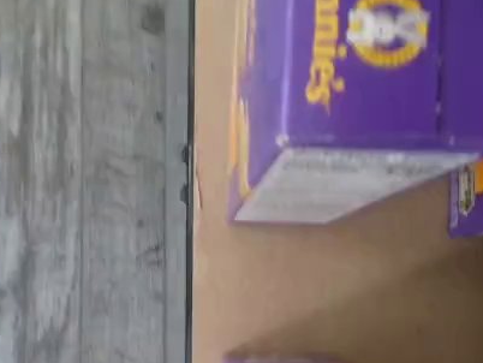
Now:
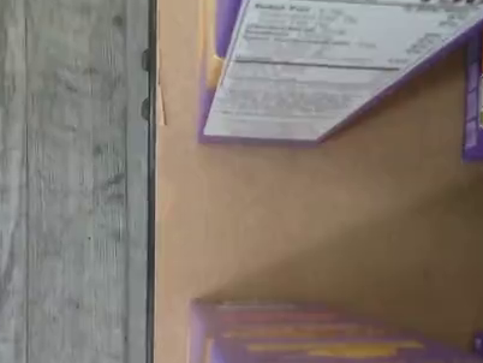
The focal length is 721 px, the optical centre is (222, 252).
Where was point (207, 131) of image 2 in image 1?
[237, 218]
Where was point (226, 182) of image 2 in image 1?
[251, 255]
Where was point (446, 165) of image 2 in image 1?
[433, 240]
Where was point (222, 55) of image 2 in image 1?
[254, 185]
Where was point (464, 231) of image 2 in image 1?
[450, 295]
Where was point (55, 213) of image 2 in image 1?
[105, 277]
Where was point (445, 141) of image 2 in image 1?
[432, 221]
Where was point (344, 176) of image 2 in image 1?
[349, 250]
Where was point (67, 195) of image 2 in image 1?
[115, 262]
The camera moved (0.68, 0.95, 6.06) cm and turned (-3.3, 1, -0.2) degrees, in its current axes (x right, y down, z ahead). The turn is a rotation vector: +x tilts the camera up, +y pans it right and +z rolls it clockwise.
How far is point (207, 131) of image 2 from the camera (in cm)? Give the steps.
Match in image 1: (237, 218)
Lens distortion: small
Without the rotation = (237, 218) rotated by (3.3, -1, 0.2) degrees = (225, 176)
Shift in y = 176 - 131 = 45 px
Pixels from centre = 176 - 252 = -76 px
Depth = (focal length * move down - pixels from centre * move ahead) / shift = (721 * 0.95 - (-76) * 6.06) / 45 = (684.95 - (-460.56)) / 45 = 1145.51 / 45 = 25.5 cm
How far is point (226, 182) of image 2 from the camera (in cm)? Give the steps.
Match in image 1: (251, 255)
Lens distortion: small
Without the rotation = (251, 255) rotated by (3.3, -1, 0.2) degrees = (238, 214)
Shift in y = 214 - 182 = 32 px
Pixels from centre = 214 - 252 = -38 px
Depth = (focal length * move down - pixels from centre * move ahead) / shift = (721 * 0.95 - (-38) * 6.06) / 32 = (684.95 - (-230.28)) / 32 = 915.23 / 32 = 28.6 cm
